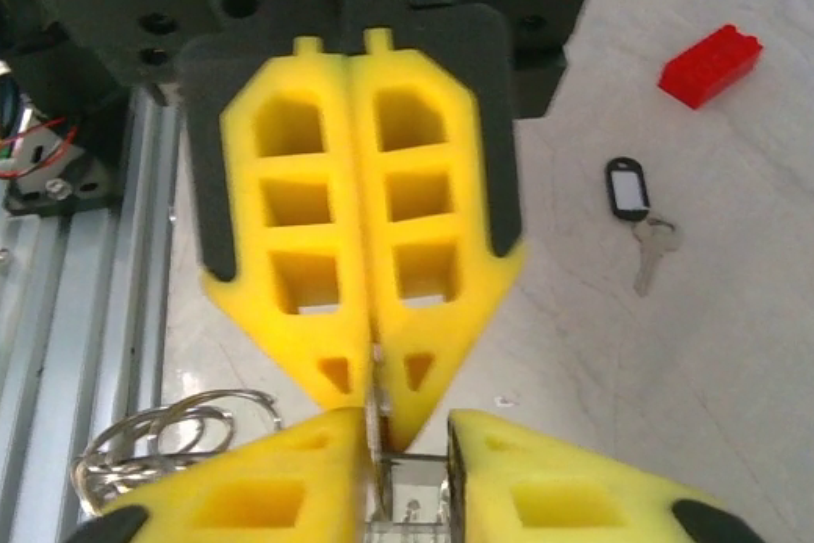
Left or right of the gripper: the small silver key? right
The distance from the gripper fingertips to the red block at (695, 75) is what (inches)? Leave out the unit. 14.6
How much more forward travel do the fingers need to be level with the small silver key (inches)? Leave out the unit. 9.2
